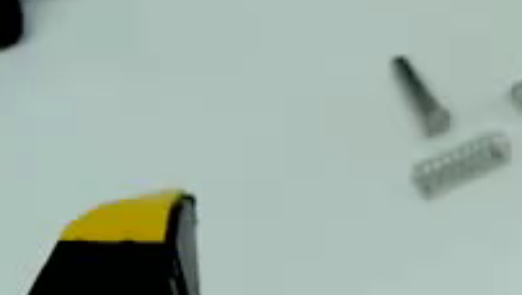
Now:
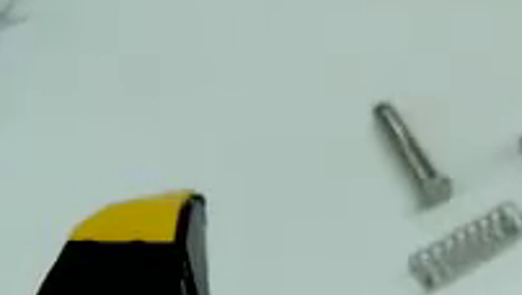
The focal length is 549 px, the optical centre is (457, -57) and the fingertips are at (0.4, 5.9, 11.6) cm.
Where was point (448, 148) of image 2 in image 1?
[450, 90]
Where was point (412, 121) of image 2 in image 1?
[422, 70]
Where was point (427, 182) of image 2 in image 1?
[432, 115]
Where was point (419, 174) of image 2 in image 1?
[426, 109]
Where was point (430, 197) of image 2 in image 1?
[433, 128]
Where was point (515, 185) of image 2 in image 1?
[506, 122]
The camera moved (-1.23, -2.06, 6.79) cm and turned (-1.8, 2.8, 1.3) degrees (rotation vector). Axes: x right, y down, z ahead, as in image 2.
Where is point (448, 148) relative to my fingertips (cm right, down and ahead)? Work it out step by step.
Same point in image 1: (450, 90)
Lens distortion: small
Corrected for the turn = (450, 90) rotated by (1.8, -2.8, -1.3) degrees = (426, 72)
Parallax in y = 72 − 148 = -76 px
Pixels from centre = 72 − (-57) = 129 px
Depth = (focal length × move down − pixels from centre × move ahead) / parallax = (549 × (-2.06) − 129 × 6.79) / (-76) = (-1130.94 − 875.91) / (-76) = -2006.85 / (-76) = 26.4 cm
Right of the camera ≈ -0.5 cm
Down from the camera ≈ 10.4 cm
From the fingertips = (right, down, depth) − fingertips = (-0.5, 10.4, 26.4) − (0.4, 5.9, 11.6) = (-0.9, 4.5, 14.8) cm
Is that point where the fingertips would close? no
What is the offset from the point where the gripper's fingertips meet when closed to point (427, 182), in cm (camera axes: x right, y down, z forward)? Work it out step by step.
Same point in image 1: (432, 115)
Lens distortion: too large to triangulate
Estimated depth ≈ 21.3 cm
Right of the camera ≈ -1.3 cm
Down from the camera ≈ 9.9 cm
From the fingertips = (right, down, depth) − fingertips = (-1.3, 9.9, 21.3) − (0.4, 5.9, 11.6) = (-1.7, 4.0, 9.7) cm
Is that point where the fingertips would close? no
